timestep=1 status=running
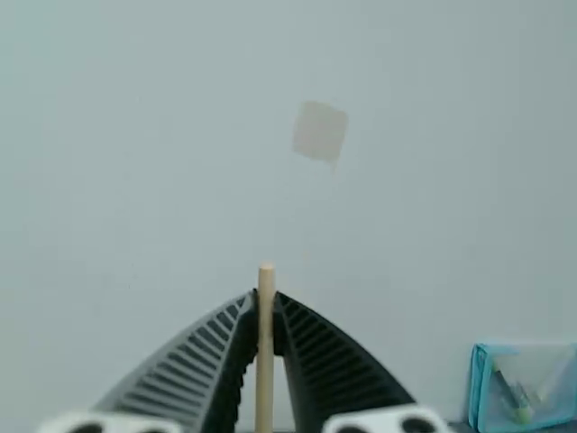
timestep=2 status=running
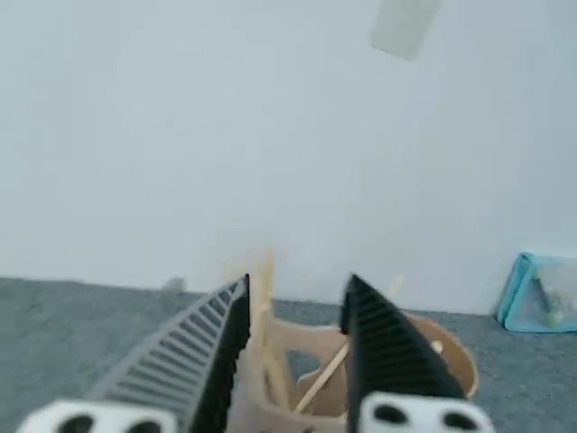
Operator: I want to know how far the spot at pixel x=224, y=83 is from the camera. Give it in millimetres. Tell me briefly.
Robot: 406 mm.
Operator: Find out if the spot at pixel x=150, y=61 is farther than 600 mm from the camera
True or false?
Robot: false
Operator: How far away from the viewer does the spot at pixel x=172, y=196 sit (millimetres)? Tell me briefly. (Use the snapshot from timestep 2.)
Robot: Around 453 mm.
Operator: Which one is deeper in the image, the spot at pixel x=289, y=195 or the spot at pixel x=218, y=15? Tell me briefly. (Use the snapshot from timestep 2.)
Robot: Looks like the spot at pixel x=289, y=195.
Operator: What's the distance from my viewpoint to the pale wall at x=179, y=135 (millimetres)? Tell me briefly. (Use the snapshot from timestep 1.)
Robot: Looks like 395 mm.
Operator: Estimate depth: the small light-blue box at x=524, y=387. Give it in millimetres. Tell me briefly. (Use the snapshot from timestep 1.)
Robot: 607 mm or so.
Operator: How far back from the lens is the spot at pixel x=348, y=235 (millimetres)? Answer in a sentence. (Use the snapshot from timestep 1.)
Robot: It's about 481 mm away.
